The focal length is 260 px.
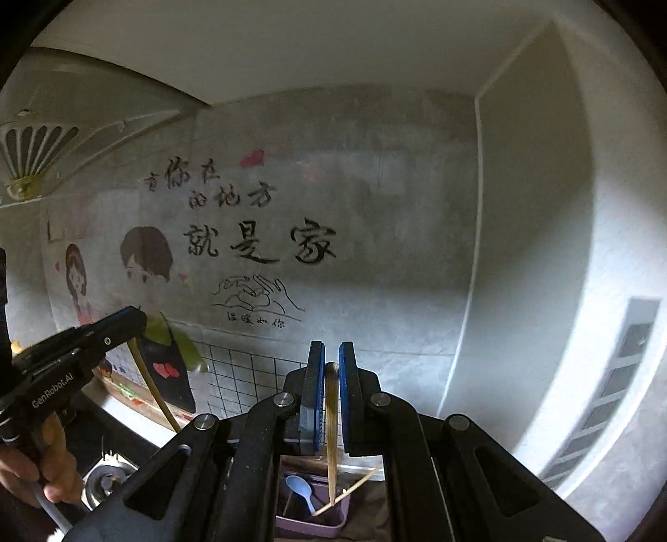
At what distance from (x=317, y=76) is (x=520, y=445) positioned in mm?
416

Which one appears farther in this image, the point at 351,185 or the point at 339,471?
the point at 339,471

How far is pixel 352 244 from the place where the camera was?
308mm

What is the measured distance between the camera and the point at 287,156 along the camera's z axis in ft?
0.95

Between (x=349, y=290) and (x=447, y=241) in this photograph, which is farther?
(x=349, y=290)

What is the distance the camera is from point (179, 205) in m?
0.33

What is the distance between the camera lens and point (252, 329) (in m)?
0.37

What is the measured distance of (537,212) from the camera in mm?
148

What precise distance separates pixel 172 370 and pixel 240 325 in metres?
0.23

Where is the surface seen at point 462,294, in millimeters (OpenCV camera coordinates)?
(167, 14, 299)

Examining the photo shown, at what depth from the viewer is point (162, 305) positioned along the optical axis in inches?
15.48

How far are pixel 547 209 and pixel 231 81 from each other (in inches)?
13.86

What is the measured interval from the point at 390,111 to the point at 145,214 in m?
0.42

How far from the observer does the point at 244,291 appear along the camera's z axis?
1.152 ft

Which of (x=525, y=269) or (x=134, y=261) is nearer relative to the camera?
(x=525, y=269)

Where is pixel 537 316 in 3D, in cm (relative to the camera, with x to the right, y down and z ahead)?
(15.6, 2.5, 14.8)

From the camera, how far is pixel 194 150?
0.31 m
